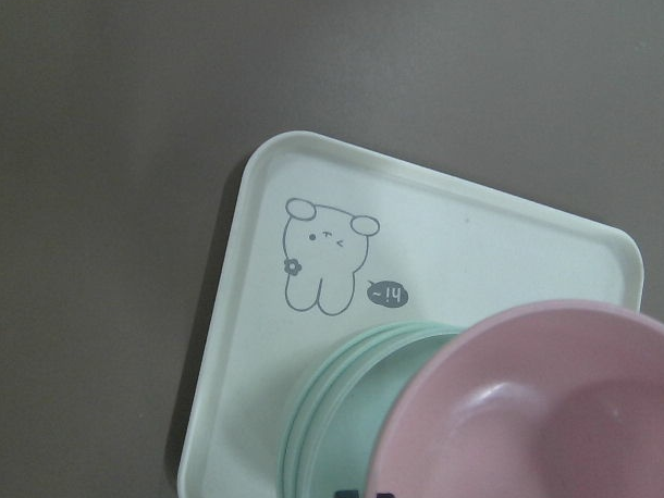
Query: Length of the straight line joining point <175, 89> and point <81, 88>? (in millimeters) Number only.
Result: 45
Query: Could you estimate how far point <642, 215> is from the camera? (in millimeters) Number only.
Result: 396
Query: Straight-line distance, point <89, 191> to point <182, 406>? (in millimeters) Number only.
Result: 118
